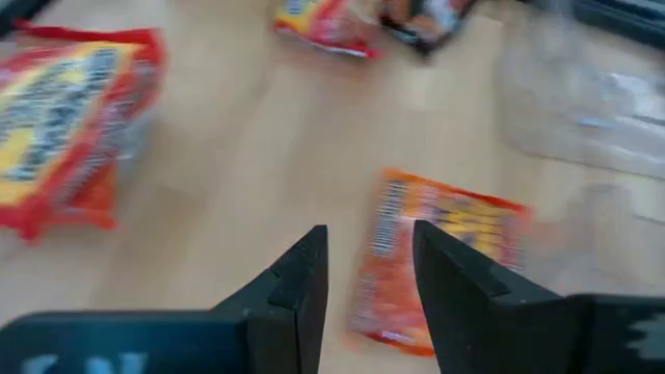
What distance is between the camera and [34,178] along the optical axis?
0.564ft

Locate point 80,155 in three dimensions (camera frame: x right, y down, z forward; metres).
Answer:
(-0.138, -0.018, 0.182)

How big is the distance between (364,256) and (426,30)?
25.9cm

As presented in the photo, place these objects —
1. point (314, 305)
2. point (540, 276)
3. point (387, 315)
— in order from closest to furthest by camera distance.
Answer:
point (314, 305), point (387, 315), point (540, 276)

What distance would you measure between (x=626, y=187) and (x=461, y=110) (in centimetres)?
18.7

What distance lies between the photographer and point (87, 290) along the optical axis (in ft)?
0.717

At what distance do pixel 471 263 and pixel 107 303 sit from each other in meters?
0.233

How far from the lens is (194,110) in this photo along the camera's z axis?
30.0cm

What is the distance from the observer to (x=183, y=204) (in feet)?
0.843

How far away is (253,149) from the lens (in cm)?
29.2

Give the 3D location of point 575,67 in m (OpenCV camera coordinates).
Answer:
(0.305, -0.153, 0.421)

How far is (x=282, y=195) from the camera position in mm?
276

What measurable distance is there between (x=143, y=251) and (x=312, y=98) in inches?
7.79

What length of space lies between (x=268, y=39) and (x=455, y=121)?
0.213 metres

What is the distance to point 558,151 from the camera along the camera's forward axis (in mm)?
354

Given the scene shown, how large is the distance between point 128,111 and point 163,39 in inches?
6.33

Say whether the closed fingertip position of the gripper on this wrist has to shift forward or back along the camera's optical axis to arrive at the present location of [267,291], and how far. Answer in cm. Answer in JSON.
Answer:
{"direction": "back", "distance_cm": 4.5}

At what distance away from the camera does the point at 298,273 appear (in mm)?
72

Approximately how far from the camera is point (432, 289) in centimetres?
8.4

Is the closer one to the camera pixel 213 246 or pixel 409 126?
pixel 213 246

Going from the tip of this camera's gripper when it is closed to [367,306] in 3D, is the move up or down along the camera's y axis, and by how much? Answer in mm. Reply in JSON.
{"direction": "down", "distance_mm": 59}

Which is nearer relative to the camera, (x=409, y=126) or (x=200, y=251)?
(x=200, y=251)

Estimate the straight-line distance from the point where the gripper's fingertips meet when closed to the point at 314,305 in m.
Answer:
0.038

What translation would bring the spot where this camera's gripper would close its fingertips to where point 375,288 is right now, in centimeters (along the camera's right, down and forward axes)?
(1.7, 4.8, 11.5)

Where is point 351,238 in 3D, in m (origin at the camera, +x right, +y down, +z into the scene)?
(0.015, 0.040, 0.270)

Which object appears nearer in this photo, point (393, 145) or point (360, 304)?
point (360, 304)

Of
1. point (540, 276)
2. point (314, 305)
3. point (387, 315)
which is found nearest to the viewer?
point (314, 305)
